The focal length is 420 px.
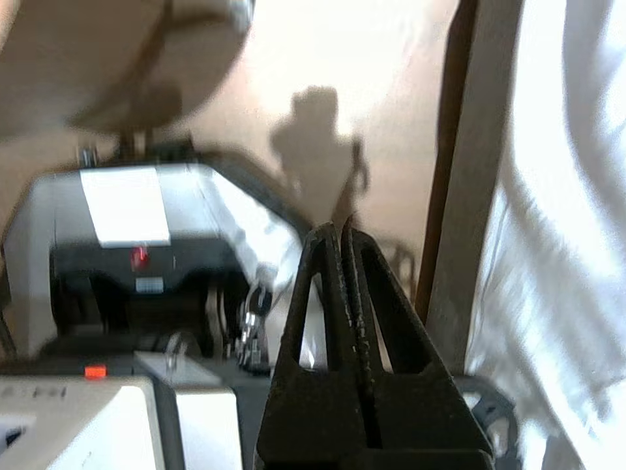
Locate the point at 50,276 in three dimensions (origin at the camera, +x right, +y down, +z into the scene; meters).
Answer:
(-0.415, 0.065, 0.635)

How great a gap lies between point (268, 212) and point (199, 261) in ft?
0.444

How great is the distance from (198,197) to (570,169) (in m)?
0.427

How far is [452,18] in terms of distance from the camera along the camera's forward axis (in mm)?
654

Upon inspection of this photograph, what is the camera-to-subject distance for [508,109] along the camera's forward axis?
0.423 m

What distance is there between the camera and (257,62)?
0.693 meters

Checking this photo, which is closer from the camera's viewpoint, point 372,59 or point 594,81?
point 594,81

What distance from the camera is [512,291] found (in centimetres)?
42.4

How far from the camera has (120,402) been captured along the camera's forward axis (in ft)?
1.165

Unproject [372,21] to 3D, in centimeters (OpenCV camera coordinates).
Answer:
(9.1, -33.2, 65.9)

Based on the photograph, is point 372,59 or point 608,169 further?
point 372,59

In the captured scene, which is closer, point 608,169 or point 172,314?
point 608,169

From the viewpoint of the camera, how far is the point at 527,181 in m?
0.417

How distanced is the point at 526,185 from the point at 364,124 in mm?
371

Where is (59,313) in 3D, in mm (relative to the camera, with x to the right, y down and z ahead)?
(-420, 130, 667)

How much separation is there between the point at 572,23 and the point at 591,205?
0.148 meters

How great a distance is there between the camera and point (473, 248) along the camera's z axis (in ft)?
1.711

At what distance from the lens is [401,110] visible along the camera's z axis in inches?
28.64

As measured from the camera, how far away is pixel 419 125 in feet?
2.392

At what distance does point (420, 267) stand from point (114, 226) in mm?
564

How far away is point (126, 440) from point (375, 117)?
1.973 feet
